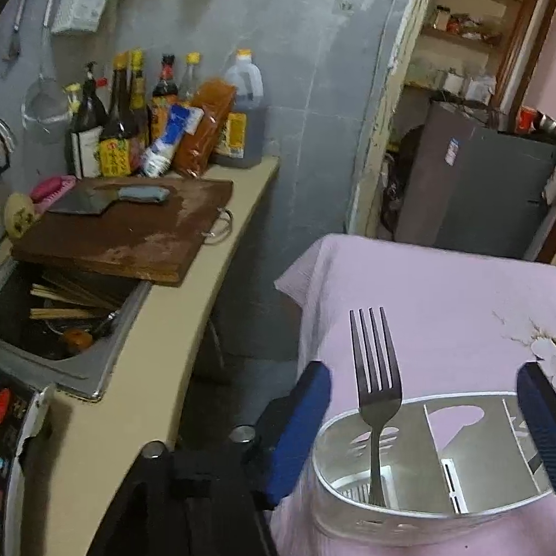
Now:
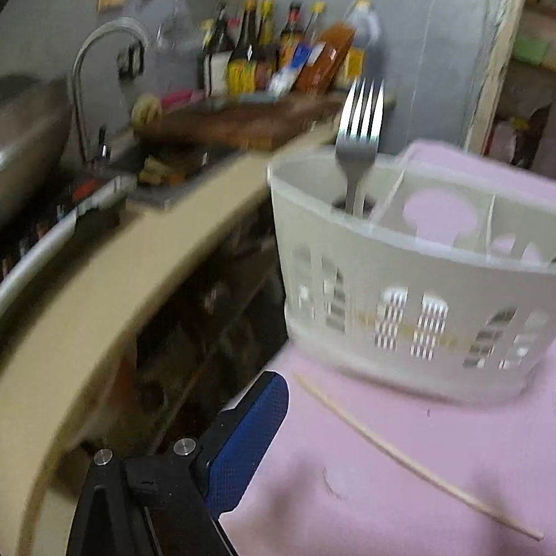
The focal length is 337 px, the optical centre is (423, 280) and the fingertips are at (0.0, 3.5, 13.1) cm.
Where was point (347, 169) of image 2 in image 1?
[367, 417]
